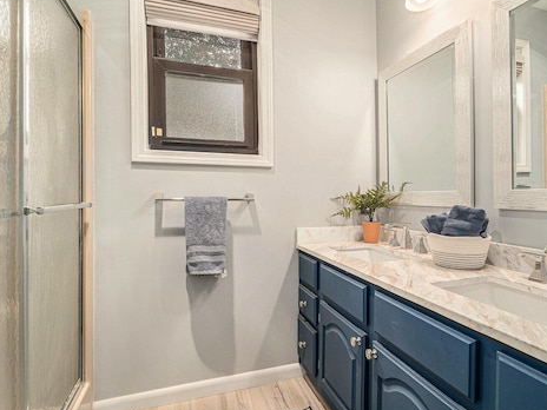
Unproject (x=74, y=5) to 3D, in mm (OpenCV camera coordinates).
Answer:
(-875, -891, 1468)

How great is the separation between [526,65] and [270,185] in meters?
1.29

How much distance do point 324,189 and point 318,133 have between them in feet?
1.12

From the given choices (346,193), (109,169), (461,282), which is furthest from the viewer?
(346,193)

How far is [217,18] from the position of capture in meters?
1.76

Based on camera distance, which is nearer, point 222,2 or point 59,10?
point 59,10

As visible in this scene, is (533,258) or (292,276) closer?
(533,258)

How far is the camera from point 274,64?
1.84 meters

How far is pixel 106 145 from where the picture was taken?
5.41ft

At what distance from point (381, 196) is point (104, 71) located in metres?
1.63

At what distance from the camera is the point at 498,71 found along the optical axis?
1.19 meters

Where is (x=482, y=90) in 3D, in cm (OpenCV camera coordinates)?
(91, -50, 128)

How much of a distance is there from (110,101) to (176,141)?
356 mm

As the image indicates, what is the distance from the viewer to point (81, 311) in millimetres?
1611

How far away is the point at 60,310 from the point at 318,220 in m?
1.31

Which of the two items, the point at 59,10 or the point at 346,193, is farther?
the point at 346,193

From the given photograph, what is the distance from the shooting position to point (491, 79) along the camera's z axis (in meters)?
1.24

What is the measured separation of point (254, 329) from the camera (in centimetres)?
187

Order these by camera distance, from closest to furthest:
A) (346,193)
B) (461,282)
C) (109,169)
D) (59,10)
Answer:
(461,282), (59,10), (109,169), (346,193)

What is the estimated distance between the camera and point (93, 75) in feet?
5.33

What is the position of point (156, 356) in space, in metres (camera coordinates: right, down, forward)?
(-0.60, 0.79, 1.74)

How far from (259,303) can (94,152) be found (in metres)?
1.18

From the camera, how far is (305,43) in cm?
188
